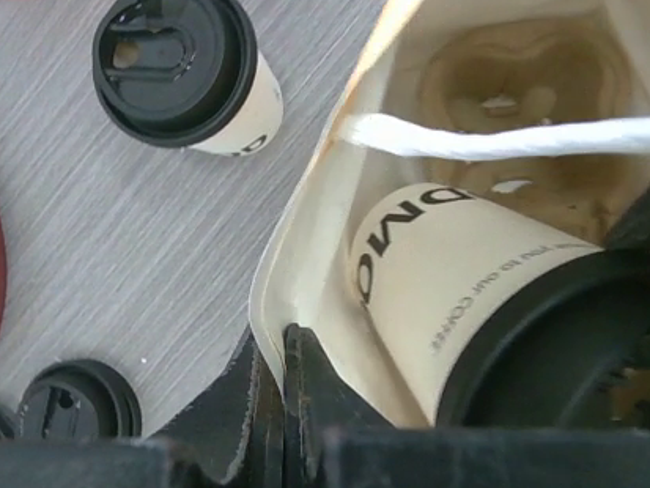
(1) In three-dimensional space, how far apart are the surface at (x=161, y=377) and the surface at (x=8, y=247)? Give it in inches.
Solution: 6.2 inches.
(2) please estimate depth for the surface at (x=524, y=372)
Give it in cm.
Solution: 15.9 centimeters.
